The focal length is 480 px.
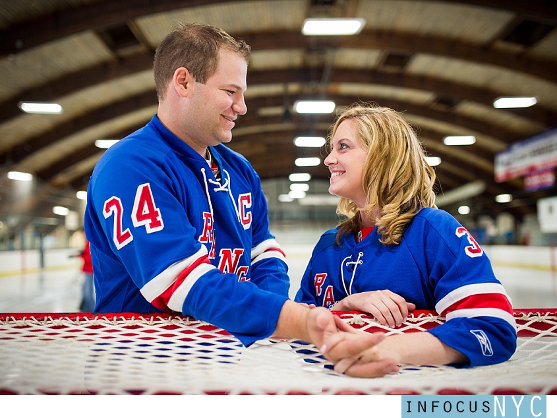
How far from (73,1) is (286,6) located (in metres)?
3.58

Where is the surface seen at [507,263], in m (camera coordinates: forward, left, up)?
(16.04, -7.72, -1.83)

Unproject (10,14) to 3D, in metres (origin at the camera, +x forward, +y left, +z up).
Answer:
(7.83, 4.43, 3.21)

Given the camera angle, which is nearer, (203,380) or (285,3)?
(203,380)

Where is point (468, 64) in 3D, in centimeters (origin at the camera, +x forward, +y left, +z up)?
(1090, -434, 331)

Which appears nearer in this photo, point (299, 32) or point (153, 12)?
point (153, 12)

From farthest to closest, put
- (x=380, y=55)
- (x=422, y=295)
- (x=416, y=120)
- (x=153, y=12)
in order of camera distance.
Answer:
(x=416, y=120) > (x=380, y=55) > (x=153, y=12) > (x=422, y=295)

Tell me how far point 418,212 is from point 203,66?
731 millimetres

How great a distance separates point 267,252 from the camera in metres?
1.62

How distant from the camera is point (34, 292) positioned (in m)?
9.14

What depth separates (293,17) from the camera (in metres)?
9.05

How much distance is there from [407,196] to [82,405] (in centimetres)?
104

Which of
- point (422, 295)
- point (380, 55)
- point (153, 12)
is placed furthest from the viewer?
point (380, 55)

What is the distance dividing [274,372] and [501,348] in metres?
0.52

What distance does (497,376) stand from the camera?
1072 millimetres

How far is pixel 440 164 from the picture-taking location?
21568 millimetres

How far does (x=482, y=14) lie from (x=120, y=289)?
9264 millimetres

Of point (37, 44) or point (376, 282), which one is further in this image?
point (37, 44)

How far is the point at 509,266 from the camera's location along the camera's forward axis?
1577 centimetres

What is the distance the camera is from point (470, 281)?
1.14m

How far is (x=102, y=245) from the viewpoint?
1.24m

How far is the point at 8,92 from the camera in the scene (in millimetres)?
10790

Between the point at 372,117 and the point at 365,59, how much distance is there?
34.6 ft
